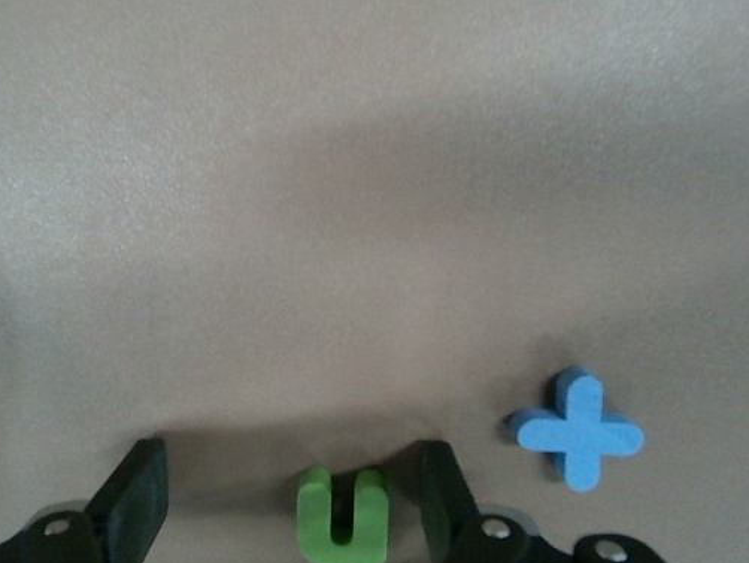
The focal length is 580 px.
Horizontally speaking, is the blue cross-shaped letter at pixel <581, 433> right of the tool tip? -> Yes
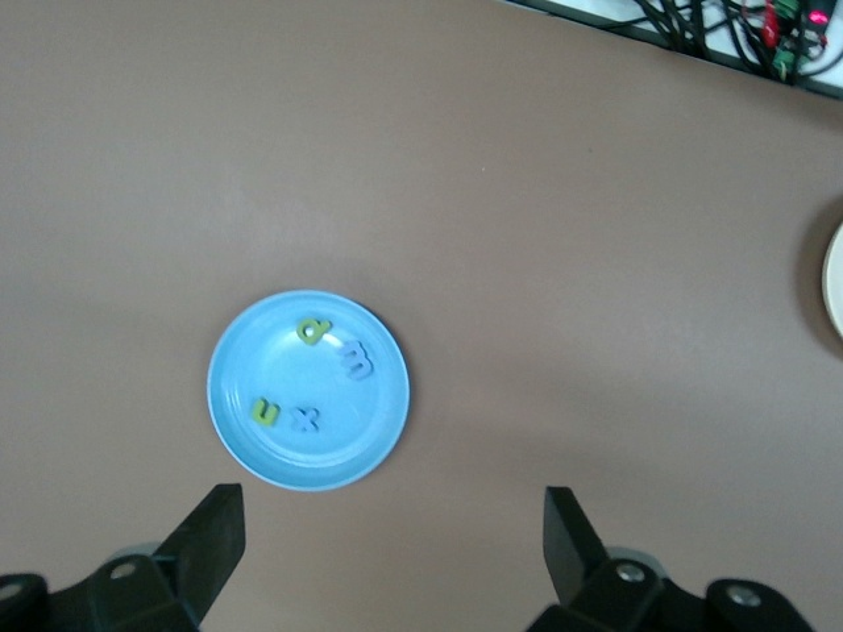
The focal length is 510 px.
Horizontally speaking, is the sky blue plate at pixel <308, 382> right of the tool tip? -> No
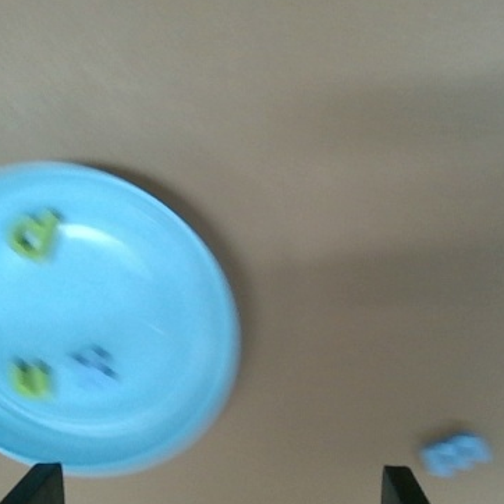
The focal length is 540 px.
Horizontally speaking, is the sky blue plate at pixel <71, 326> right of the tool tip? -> No
